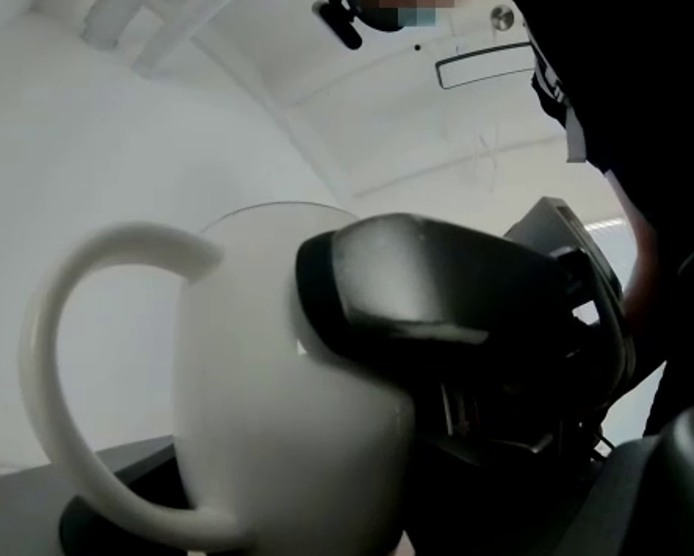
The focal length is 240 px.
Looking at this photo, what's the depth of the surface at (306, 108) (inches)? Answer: Around 83.5 inches.
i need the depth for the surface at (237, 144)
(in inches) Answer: Around 36.0 inches.
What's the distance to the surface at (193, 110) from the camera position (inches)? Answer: Around 27.4 inches.
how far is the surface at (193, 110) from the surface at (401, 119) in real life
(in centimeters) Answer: Around 228.9 centimeters.
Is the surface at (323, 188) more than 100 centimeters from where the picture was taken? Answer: Yes.
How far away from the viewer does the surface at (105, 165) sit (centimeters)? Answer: Around 37.3 centimeters.
